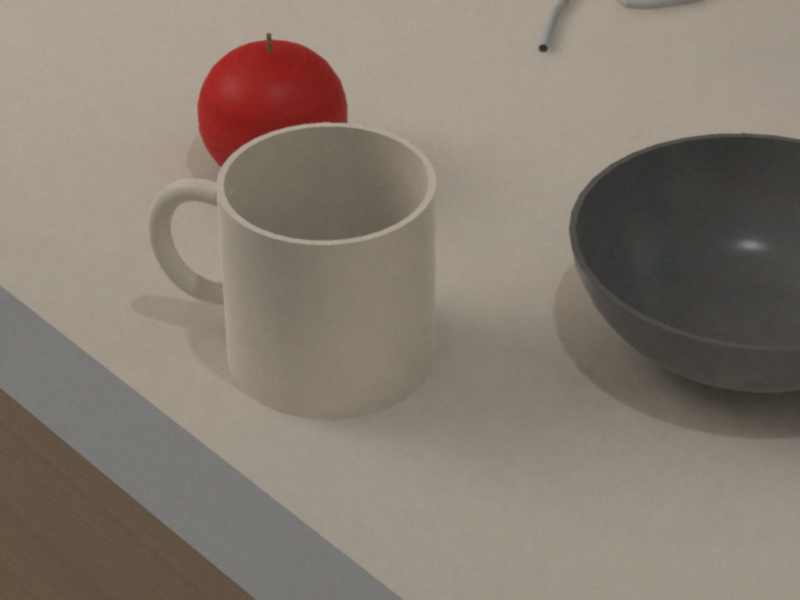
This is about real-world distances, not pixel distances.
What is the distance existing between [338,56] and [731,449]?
36.3 cm

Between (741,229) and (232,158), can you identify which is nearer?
(232,158)

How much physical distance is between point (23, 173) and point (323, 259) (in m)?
0.258

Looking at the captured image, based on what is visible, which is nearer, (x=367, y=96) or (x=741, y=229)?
(x=741, y=229)

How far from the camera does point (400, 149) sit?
95.9 cm

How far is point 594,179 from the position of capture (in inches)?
39.36

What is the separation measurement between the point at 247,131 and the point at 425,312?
15.5 centimetres

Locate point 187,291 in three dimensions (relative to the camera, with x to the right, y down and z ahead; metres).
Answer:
(-0.093, -0.004, 0.985)

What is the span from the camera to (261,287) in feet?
3.017

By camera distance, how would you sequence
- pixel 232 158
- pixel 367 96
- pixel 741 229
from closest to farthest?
pixel 232 158, pixel 741 229, pixel 367 96

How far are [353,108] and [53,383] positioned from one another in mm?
698

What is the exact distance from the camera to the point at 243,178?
0.959m

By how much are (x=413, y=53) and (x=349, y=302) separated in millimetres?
309

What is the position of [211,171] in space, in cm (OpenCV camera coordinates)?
(-9.3, -6.3, 110.4)

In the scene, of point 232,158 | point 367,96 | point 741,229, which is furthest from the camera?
point 367,96

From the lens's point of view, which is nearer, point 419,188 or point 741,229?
point 419,188

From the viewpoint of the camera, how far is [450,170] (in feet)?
3.619

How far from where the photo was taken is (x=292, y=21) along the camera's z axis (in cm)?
122.1

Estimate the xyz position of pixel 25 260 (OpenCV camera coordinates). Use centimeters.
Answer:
(-17.4, -1.8, 104.5)

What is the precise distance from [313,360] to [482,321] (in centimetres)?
10.4

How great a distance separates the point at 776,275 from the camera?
1023mm

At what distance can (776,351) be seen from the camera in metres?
0.900

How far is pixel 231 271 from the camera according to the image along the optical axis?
933mm
